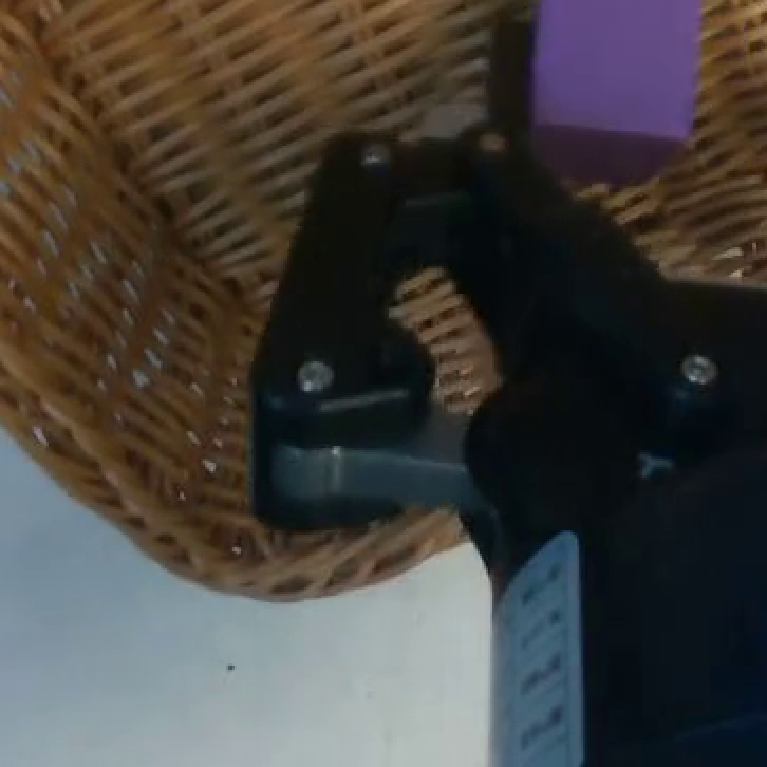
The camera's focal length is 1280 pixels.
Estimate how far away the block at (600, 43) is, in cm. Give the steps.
Physical size ≈ 2.9 cm
Edge pixels: (535, 38), (700, 53)
Size in pixels = √((700 - 535)² + (53 - 38)²) = 166 px
Distance from the camera = focal length × physical size / size in pixels = 1280 × 2.9 / 166 = 22.4 cm
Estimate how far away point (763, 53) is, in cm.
27.6
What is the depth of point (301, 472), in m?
0.15
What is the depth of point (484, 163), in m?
0.18
